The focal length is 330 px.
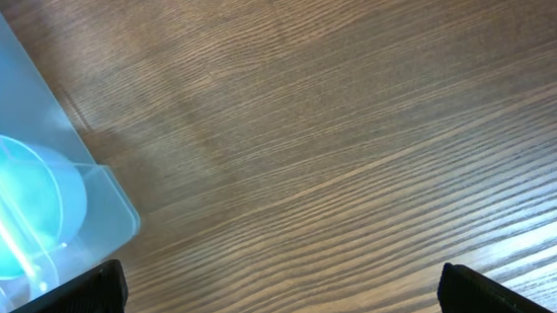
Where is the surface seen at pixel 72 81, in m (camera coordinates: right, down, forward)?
(-0.197, -0.072, 0.320)

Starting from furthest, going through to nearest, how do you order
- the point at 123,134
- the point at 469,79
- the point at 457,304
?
the point at 123,134, the point at 469,79, the point at 457,304

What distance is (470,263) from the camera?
28.4 cm

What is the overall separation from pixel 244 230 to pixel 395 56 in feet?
0.678

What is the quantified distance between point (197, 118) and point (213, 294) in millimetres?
167

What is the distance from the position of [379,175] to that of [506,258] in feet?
0.439

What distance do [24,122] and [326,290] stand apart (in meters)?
0.330

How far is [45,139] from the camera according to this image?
324 millimetres

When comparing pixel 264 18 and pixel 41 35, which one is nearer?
pixel 264 18

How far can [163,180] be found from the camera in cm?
31.4

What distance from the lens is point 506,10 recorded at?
0.880ft

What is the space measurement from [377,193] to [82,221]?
0.282 meters

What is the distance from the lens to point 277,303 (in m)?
0.307

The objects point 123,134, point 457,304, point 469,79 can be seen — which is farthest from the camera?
point 123,134

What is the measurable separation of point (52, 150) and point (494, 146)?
40.8 centimetres

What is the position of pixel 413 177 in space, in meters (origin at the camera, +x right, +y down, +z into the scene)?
(0.120, 0.019, 0.285)

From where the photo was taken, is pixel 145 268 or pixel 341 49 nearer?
pixel 341 49

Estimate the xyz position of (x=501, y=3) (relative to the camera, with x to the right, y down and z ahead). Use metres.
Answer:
(0.189, -0.129, 0.268)

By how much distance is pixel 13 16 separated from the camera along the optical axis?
12.72 inches

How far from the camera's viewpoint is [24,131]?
32.5 centimetres

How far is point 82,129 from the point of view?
0.321 meters

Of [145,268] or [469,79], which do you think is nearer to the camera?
[469,79]

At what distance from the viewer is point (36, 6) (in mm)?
320
